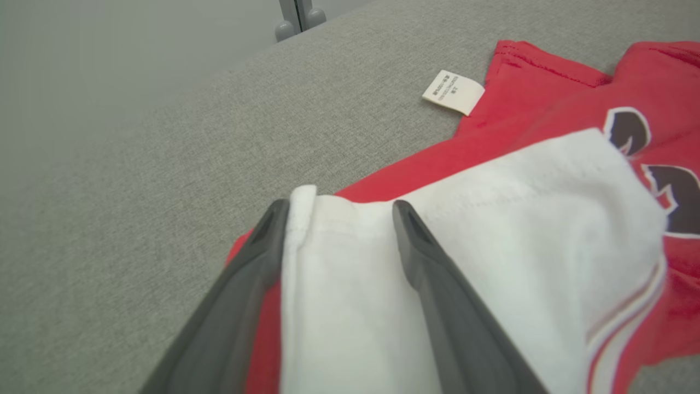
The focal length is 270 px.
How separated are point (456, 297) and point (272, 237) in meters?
0.06

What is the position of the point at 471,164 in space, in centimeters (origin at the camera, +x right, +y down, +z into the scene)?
(5.8, -1.2, 12.7)

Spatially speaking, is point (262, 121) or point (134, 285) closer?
point (134, 285)

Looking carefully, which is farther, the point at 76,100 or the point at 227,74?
the point at 76,100

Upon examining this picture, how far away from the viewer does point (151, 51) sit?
16.08 inches

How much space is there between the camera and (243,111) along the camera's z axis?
0.19 meters

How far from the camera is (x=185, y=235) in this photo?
144 millimetres

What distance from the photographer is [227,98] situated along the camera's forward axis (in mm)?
207

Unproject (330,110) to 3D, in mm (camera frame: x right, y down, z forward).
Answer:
(-12, -55, 181)

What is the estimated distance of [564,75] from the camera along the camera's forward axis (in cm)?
16.8

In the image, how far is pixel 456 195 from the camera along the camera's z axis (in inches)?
4.37

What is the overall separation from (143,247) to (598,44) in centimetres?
33.4

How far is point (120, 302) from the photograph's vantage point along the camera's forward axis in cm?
12.9

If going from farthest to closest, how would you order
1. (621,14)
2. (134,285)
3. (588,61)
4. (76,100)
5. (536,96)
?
(76,100) → (621,14) → (588,61) → (536,96) → (134,285)

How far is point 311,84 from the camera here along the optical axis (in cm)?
20.0

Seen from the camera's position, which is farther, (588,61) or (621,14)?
(621,14)

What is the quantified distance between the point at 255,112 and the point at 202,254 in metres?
0.10

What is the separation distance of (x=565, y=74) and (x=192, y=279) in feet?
0.83

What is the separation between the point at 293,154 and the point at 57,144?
20.48 inches

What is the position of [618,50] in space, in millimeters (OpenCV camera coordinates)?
(198, -104, 185)

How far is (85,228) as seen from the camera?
0.16 m

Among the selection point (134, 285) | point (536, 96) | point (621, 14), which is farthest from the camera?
point (621, 14)

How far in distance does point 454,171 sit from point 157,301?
156 millimetres
